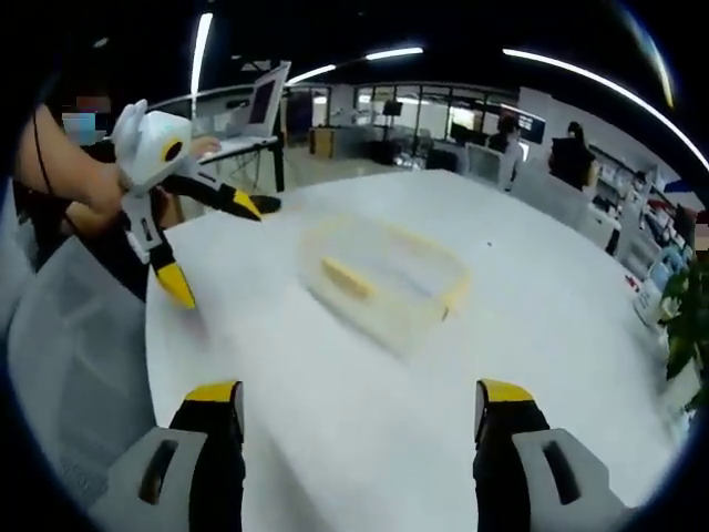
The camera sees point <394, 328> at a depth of 10.1 in.
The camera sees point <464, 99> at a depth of 153.1 in.
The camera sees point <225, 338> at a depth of 8.8 in.
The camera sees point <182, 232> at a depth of 16.5 in.
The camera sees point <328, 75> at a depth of 174.4 in.
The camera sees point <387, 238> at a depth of 16.2 in.
